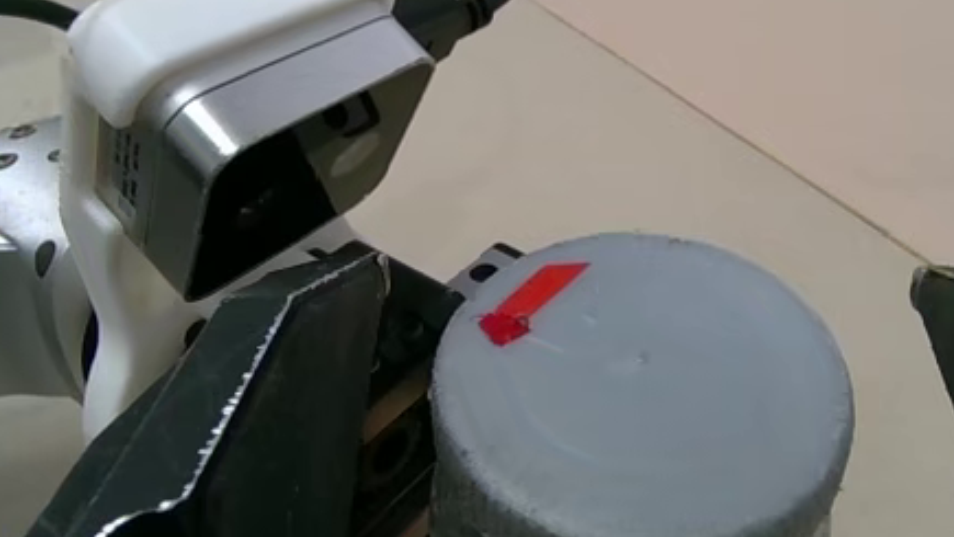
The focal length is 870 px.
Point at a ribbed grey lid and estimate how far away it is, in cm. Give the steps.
Position in the image: (645, 450)
Edge pixels: (435, 418), (852, 418)
Size in pixels = 852 − 435 = 417 px
True size ≈ 4.4 cm
Distance = focal length × true size / size in pixels = 870 × 4.4 / 417 = 9.2 cm
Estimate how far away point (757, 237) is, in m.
0.35
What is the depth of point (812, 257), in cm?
34.5
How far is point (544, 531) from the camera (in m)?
0.08
